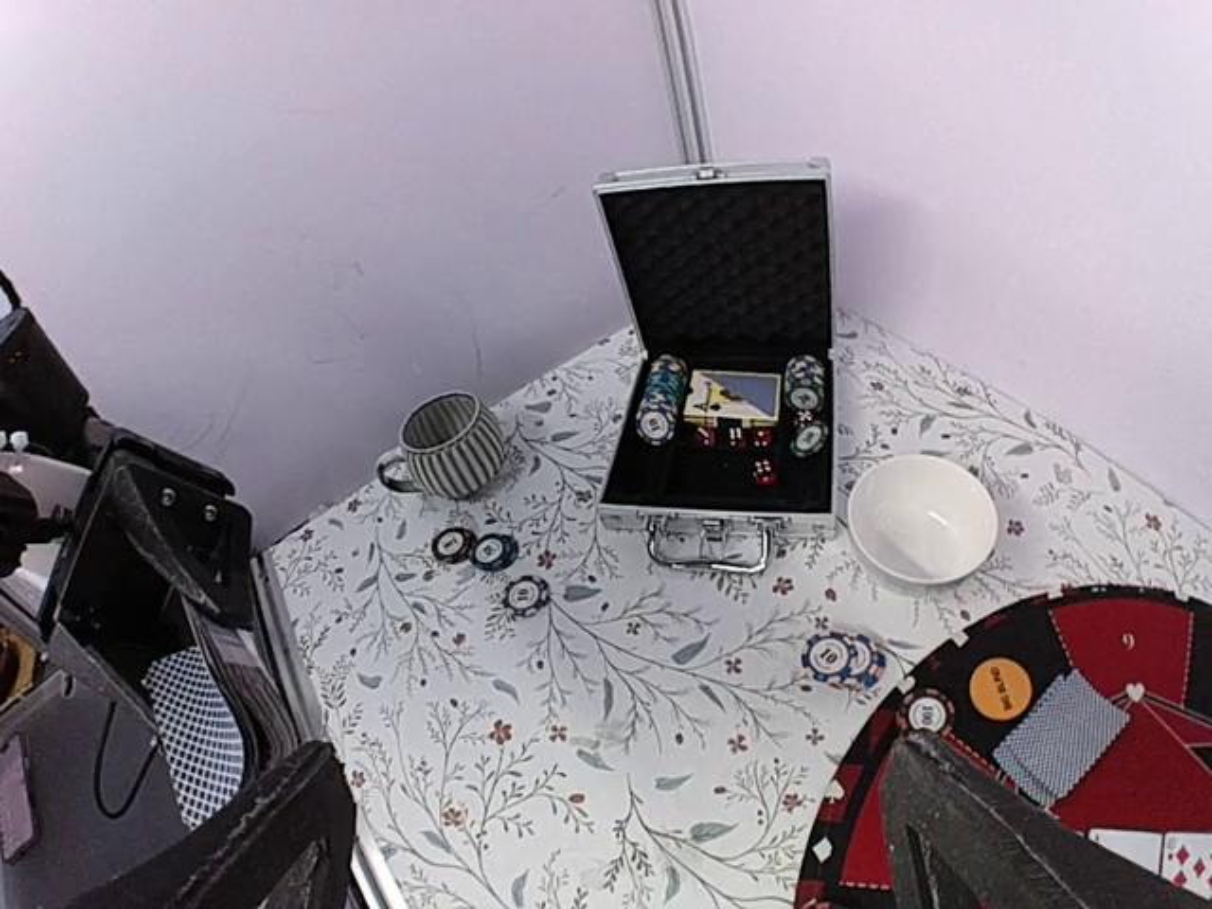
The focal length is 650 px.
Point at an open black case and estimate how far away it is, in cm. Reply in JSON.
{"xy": [720, 362], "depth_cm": 65.3}
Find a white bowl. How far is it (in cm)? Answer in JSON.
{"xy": [923, 517], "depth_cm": 47.2}
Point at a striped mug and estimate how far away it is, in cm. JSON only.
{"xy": [451, 445], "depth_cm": 58.7}
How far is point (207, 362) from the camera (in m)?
0.584
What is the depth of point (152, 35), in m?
0.393
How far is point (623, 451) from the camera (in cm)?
60.0
